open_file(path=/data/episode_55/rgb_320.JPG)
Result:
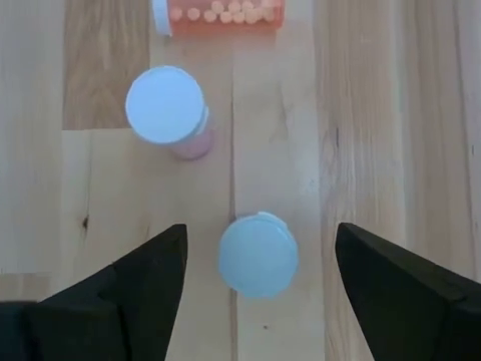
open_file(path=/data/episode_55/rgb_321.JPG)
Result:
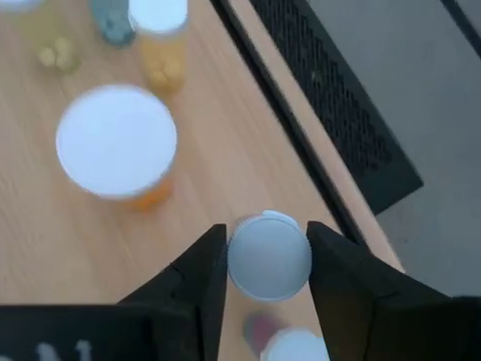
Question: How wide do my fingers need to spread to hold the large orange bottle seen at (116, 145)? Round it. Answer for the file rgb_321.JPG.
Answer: 4 cm

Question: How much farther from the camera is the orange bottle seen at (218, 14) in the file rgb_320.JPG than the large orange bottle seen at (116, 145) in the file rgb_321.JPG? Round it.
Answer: 5 cm

